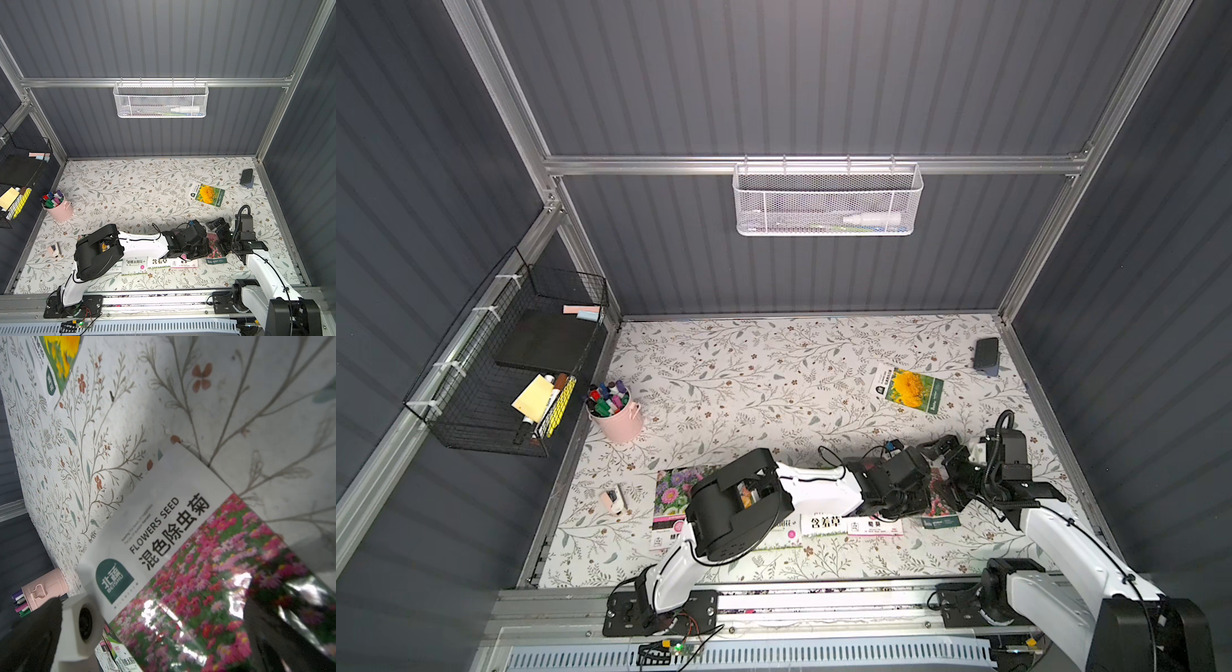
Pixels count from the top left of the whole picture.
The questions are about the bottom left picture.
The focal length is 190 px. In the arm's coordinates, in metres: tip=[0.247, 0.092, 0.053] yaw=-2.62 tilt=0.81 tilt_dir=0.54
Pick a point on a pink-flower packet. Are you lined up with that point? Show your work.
Pink-flower packet: at (201, 569)
Spot straight below the gripper: (193, 574)
Gap right in the image ≈ 0.003 m
Gap up in the image ≈ 0.003 m
Image right, in the arm's axes = (cos(yaw), sin(yaw)) = (cos(-2.62), sin(-2.62)) = (-0.867, -0.498)
Image up, in the arm's axes = (-sin(yaw), cos(yaw)) = (0.498, -0.867)
Move = gap right × image right + gap up × image up = 0.003 × (-0.867, -0.498) + 0.003 × (0.498, -0.867) = (-0.001, -0.004) m
Target = tip + move = (0.247, 0.092) + (-0.001, -0.004) = (0.246, 0.088) m
Distance to move = √((-0.001)² + (-0.004)²) = 0.004 m
Lined up (within 0.02 m)? 0.004 < 0.02, so yes
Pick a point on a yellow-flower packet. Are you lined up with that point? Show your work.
Yellow-flower packet: at (58, 358)
Spot straight below the gripper: (193, 574)
Gap right in the image ≈ -0.189 m
Gap up in the image ≈ 0.119 m
Image right, in the arm's axes = (cos(yaw), sin(yaw)) = (cos(-2.62), sin(-2.62)) = (-0.867, -0.498)
Image up, in the arm's axes = (-sin(yaw), cos(yaw)) = (0.498, -0.867)
Move = gap right × image right + gap up × image up = -0.189 × (-0.867, -0.498) + 0.119 × (0.498, -0.867) = (0.223, -0.009) m
Target = tip + move = (0.247, 0.092) + (0.223, -0.009) = (0.470, 0.083) m
Distance to move = √(0.223² + (-0.009)²) = 0.223 m
Lined up (within 0.02 m)? 0.223 ≥ 0.02, so no
